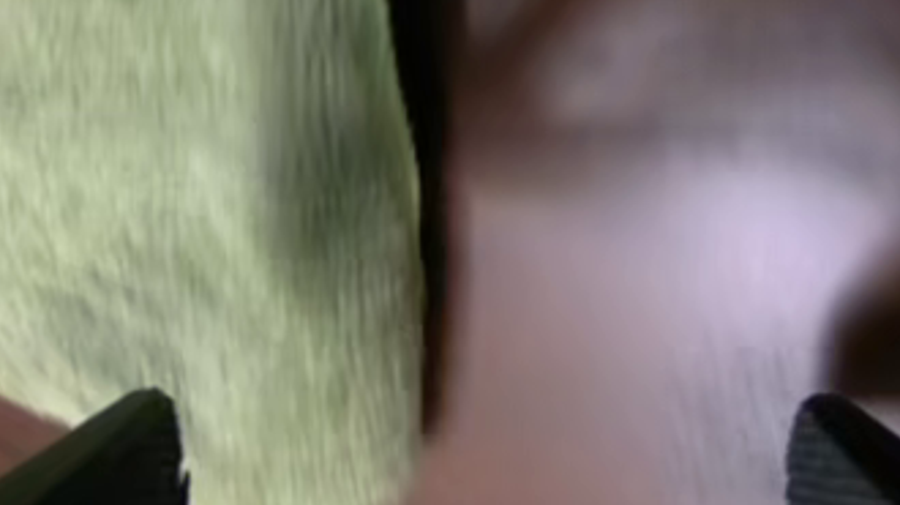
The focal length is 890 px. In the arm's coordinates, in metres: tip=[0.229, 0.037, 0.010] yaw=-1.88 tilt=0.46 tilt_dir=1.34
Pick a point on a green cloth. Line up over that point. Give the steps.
Green cloth: pixel (9, 124)
Going straight down, the gripper lands at: (565, 321)
Offset right in the image: about -0.106 m
Offset up in the image: about 0.004 m
Image right, in the arm's axes = (cos(yaw), sin(yaw)) = (cos(-1.88), sin(-1.88)) = (-0.304, -0.953)
Image up, in the arm's axes = (-sin(yaw), cos(yaw)) = (0.953, -0.304)
Move = offset right * image right + offset up * image up = -0.106 * (-0.304, -0.953) + 0.004 * (0.953, -0.304) = (0.036, 0.100) m
Goal = tip + move = (0.229, 0.037) + (0.036, 0.100) = (0.265, 0.137) m
Length of the move = sqrt(0.036^2 + 0.100^2) = 0.106 m
Lined up already (within 0.02 m)? 0.106 >= 0.02, so no
